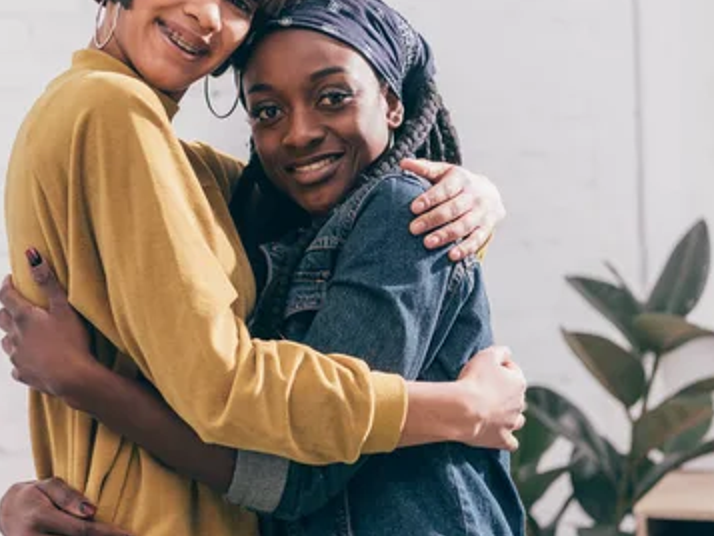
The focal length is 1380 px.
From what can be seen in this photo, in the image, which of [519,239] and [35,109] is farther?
[519,239]

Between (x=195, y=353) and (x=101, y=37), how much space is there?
0.41 metres

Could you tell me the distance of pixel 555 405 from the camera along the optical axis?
2722mm

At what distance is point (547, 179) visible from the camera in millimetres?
3073

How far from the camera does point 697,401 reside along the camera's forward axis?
2.59 m

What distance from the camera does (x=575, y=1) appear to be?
3.07 meters

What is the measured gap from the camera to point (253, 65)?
1.43m

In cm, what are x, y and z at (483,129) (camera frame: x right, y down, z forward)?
(27, -30, 303)

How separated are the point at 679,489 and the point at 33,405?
4.52 feet

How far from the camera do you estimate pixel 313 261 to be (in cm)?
134

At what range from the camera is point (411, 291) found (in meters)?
1.28

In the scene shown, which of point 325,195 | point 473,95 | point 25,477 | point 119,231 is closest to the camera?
point 119,231

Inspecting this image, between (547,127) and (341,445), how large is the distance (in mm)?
1972

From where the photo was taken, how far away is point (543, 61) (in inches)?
120

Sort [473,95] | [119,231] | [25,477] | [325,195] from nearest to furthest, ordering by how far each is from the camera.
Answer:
[119,231], [325,195], [25,477], [473,95]

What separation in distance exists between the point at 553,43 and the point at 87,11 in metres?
1.06

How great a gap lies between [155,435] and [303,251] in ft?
0.81

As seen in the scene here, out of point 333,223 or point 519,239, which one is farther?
point 519,239

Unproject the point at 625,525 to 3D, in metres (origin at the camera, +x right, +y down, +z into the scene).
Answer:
(0.58, 0.56, 3.03)

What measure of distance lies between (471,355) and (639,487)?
4.39ft

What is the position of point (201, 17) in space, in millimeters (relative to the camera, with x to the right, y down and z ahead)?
(-151, -242, 1332)

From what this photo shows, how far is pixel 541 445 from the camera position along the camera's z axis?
2.69 metres

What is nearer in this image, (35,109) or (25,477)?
(35,109)
